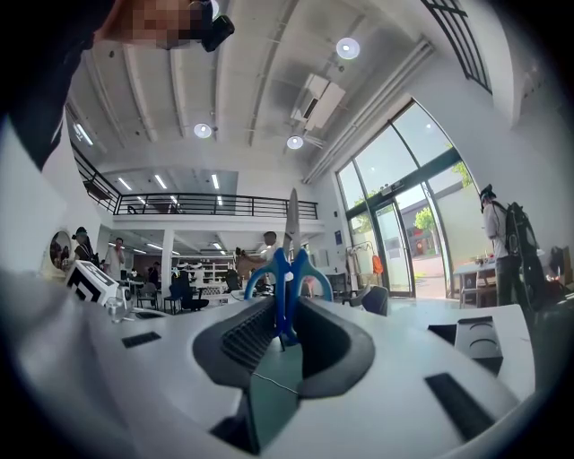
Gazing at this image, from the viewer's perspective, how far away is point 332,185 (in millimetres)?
4793

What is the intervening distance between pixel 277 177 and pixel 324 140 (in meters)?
2.461

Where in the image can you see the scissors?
(287,279)

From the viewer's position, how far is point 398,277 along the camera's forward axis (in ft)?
8.934

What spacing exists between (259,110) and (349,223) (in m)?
5.087

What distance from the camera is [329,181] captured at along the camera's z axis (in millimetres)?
4940

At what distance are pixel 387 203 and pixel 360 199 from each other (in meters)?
0.964

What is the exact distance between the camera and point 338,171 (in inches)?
191.99

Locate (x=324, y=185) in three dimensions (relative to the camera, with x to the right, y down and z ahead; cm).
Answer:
(140.8, -184.9, 522.3)

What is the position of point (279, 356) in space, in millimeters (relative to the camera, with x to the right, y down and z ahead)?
(-128, 1588, 1334)

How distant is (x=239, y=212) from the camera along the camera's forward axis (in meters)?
4.598

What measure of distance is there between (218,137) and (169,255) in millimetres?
4876

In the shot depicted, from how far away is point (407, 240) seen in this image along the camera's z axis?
101.93 inches

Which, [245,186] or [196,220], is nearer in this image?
[196,220]

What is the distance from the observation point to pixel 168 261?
3131 millimetres

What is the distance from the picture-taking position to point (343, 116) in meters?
3.688

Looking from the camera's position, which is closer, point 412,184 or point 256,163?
point 412,184

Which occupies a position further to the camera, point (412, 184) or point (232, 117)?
point (232, 117)
